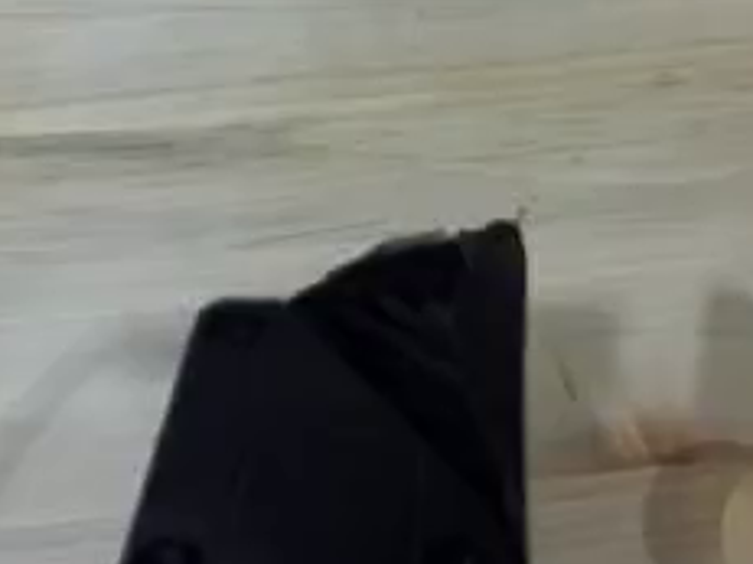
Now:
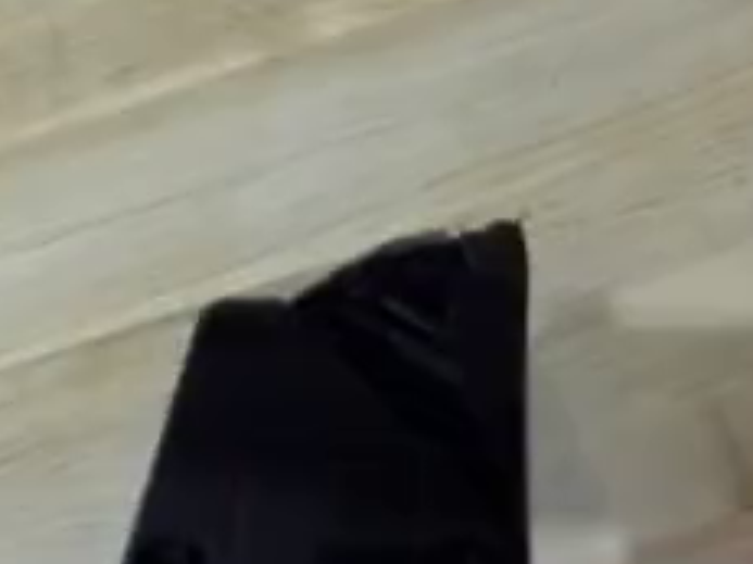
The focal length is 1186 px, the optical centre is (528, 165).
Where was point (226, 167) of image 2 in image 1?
[43, 0]
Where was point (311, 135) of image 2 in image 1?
out of view
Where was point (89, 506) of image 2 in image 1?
out of view
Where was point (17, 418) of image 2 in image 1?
out of view
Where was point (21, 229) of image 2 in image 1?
out of view
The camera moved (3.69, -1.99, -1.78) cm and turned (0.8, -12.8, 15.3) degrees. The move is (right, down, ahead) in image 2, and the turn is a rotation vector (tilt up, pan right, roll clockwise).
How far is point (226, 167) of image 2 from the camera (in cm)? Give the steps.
In image 1: (43, 0)
Lens distortion: small
With the camera's turn undone = (43, 0) rotated by (-0.8, 12.8, -15.3) degrees = (306, 118)
Parallax in x = 306 - 226 = 80 px
Pixels from centre = 306 - 528 = -222 px
Depth = (focal length * move right - pixels from centre * move ahead) / parallax = (1186 * 3.69 - (-222) * (-1.78)) / 80 = (4376.34 - 395.16) / 80 = 3981.18 / 80 = 49.8 cm
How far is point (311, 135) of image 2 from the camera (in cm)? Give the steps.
In image 1: out of view, so can't triangulate
Depth ~ 49.2 cm
